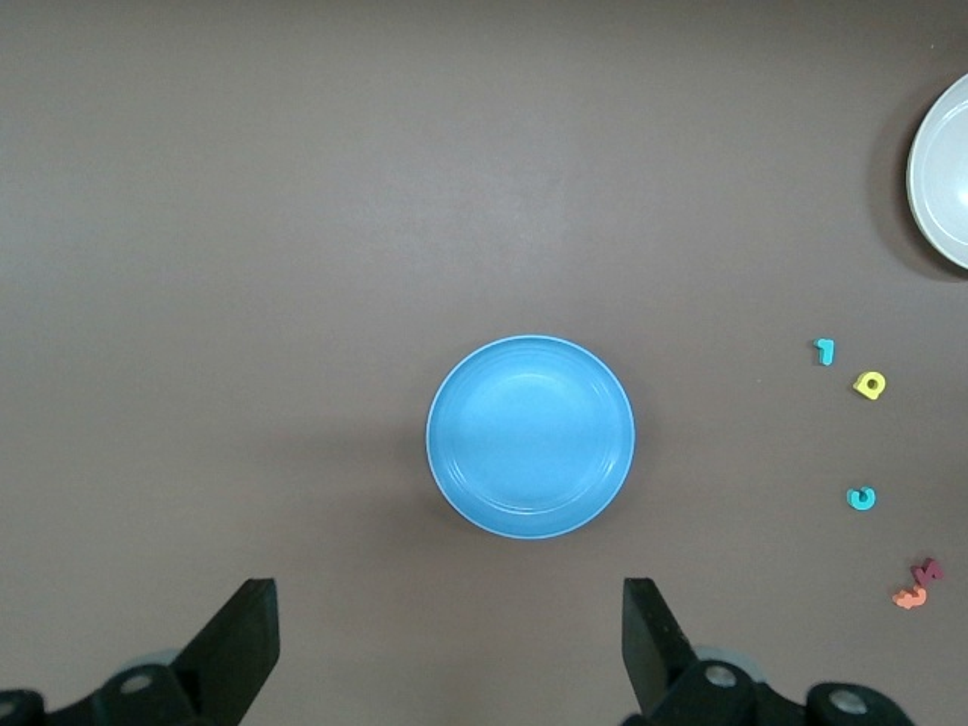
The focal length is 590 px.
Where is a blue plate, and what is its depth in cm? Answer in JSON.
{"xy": [530, 422], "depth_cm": 57.1}
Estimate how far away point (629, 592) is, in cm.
13.8
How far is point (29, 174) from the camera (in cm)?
55.0
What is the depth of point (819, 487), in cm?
59.0
